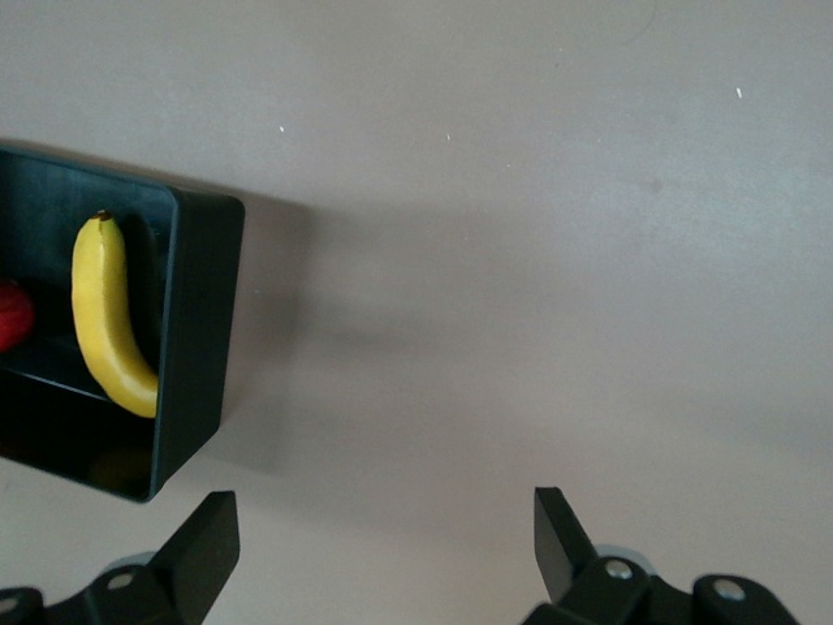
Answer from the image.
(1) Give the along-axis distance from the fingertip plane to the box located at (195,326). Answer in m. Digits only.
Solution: 0.225
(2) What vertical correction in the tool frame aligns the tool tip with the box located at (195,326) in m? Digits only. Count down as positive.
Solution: -0.025
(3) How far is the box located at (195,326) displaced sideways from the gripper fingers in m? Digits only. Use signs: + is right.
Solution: -0.158
